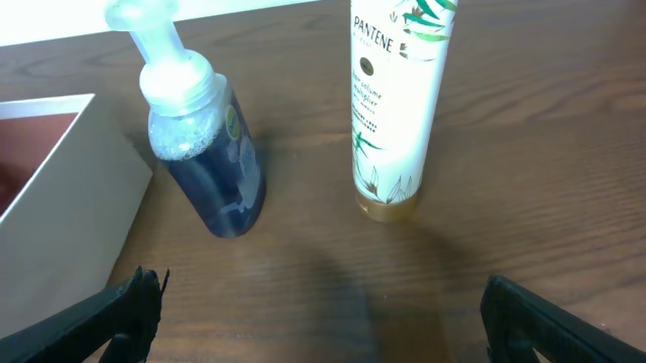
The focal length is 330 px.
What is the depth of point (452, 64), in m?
0.375
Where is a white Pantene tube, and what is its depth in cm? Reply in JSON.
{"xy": [400, 30], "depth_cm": 13.8}
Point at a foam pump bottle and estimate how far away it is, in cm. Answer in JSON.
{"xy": [198, 131], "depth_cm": 18.9}
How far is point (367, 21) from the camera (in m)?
0.144
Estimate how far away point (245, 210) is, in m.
0.245
